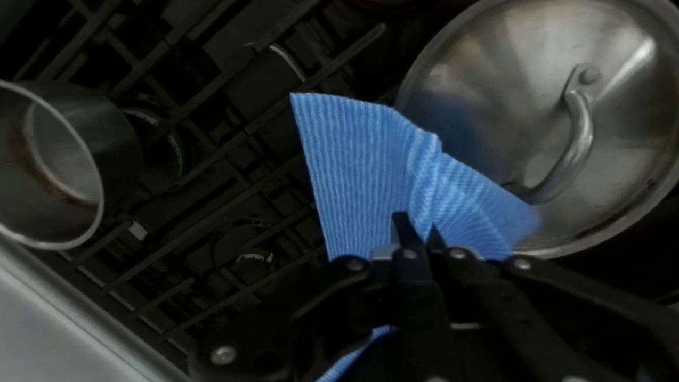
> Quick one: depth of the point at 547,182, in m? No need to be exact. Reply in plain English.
0.24m, roughly.
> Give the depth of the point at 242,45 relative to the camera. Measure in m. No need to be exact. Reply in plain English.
Somewhere near 0.38m.
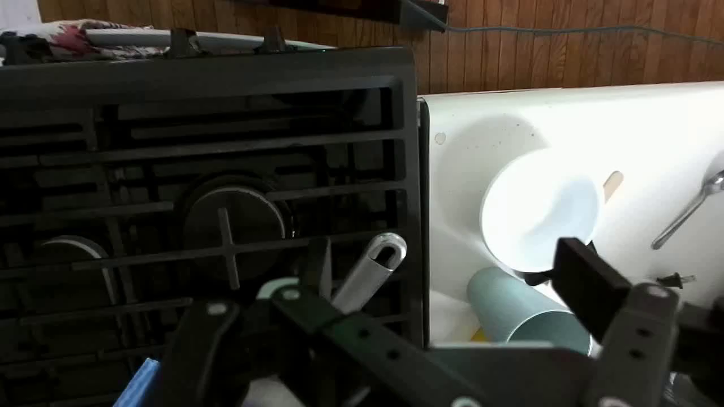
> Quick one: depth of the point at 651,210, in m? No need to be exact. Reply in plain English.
0.50m, roughly.
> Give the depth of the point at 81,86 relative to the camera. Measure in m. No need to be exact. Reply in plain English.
Somewhere near 0.32m.
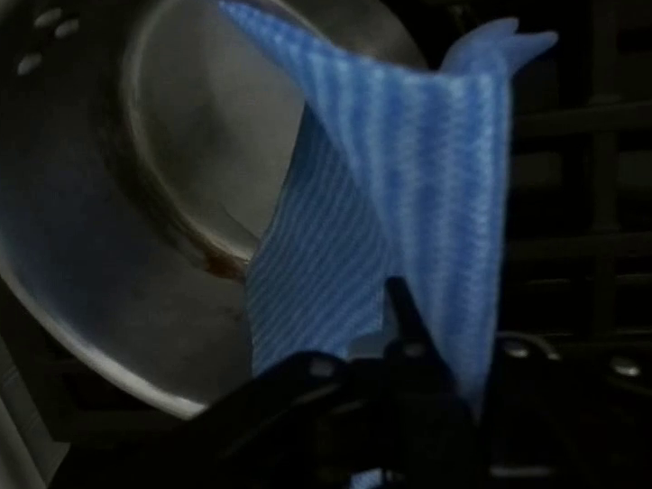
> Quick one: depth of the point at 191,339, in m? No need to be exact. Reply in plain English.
0.26m, roughly.
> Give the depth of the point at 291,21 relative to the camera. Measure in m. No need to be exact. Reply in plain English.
Somewhere near 0.16m.
